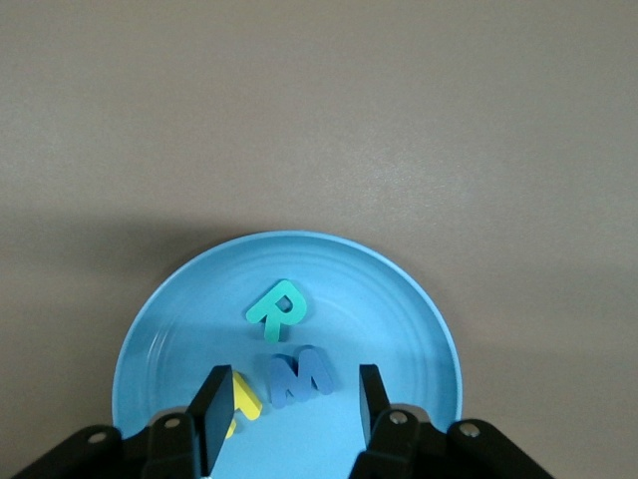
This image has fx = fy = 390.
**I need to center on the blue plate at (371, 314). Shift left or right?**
Right

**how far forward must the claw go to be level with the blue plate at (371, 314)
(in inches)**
2.8 inches

